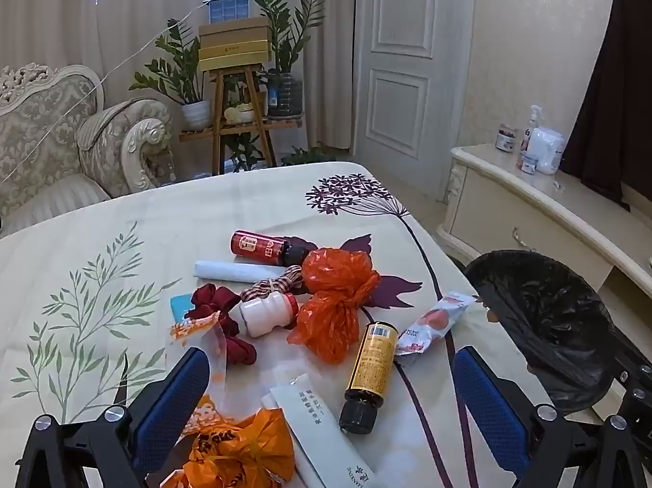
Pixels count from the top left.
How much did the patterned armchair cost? I can't tell the armchair's price from a photo.
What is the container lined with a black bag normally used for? Holding rubbish
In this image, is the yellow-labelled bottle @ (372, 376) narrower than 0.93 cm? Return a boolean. false
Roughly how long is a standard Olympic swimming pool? 50 metres
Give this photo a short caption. Robot grippers over a cluttered table
